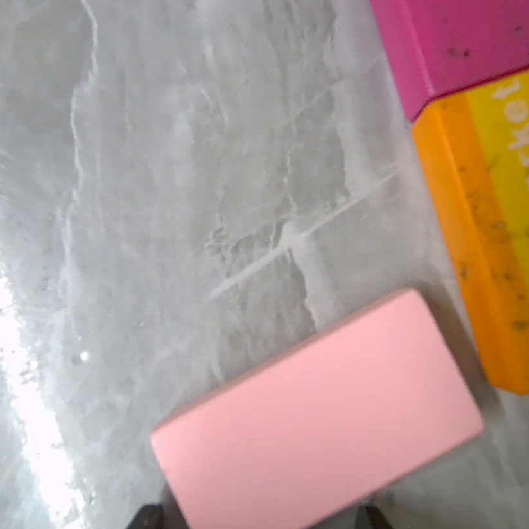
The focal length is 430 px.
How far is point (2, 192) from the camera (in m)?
0.10
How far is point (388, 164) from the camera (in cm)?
10.1
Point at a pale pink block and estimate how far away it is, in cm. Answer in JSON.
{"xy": [354, 407], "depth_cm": 8.4}
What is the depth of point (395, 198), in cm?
10.0
